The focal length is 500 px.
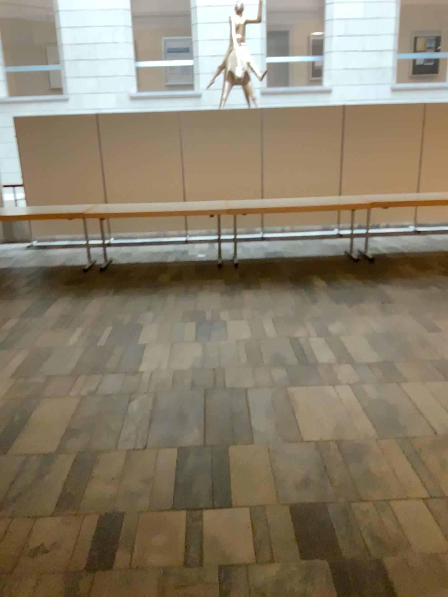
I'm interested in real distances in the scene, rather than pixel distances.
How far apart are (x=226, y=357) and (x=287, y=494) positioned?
152cm

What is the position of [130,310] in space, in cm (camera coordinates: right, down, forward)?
(-89, 13, 474)

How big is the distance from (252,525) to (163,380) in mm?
1421

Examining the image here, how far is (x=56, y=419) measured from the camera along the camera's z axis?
113 inches

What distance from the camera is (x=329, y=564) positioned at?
1851 mm

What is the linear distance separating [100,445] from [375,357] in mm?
2009

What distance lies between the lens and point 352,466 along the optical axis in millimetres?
2391

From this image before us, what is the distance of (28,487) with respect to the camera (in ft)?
7.59

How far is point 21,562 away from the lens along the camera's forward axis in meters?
1.90

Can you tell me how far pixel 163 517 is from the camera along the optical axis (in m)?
2.10

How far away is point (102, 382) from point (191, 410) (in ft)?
2.38

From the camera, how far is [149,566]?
1.86 metres

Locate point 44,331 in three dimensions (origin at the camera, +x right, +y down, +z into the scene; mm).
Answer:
(-1536, 293, 4250)

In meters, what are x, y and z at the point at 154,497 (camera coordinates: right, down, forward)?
(-0.32, 0.89, 2.23)

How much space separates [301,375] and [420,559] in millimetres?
1551

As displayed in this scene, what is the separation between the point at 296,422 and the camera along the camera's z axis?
2777 mm

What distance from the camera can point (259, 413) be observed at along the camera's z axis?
288 cm

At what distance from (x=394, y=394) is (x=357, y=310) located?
1.57 metres

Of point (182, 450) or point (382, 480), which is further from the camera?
point (182, 450)
